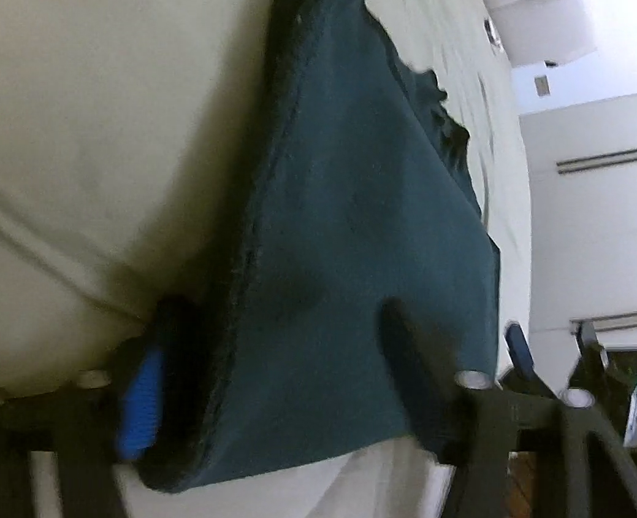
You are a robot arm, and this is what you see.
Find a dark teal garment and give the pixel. (344, 180)
